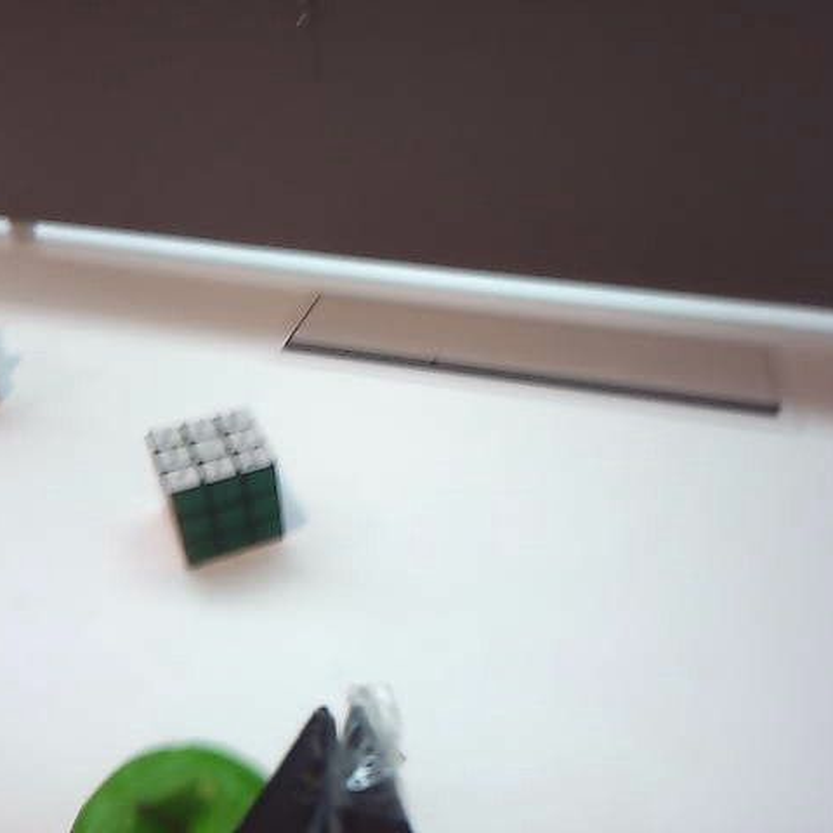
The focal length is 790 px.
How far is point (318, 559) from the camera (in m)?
0.443
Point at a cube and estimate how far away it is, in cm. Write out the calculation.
Pixel: (219, 488)
Edge pixels: (199, 418), (243, 550)
Size in pixels = √((243 − 199)² + (550 − 418)²) = 139 px
True size ≈ 7.9 cm
Depth = focal length × true size ÷ size in pixels = 790 × 7.9 ÷ 139 = 44.9 cm
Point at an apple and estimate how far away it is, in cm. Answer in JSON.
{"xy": [174, 800], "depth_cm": 26.3}
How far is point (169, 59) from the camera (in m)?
0.626
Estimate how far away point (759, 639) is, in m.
0.402
